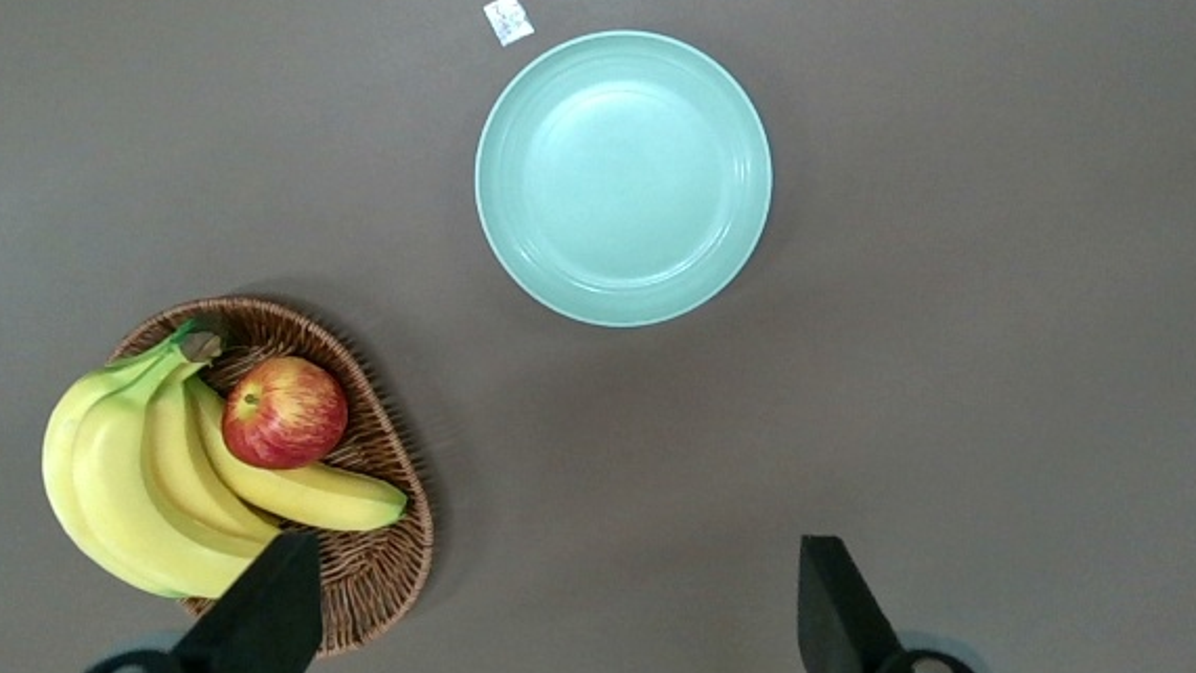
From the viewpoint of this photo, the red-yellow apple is 0.524m away.
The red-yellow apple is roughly 0.079m across.
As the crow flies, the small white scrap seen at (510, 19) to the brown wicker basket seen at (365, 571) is 0.417m.
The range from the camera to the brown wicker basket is 0.605m.
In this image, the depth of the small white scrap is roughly 0.545m.
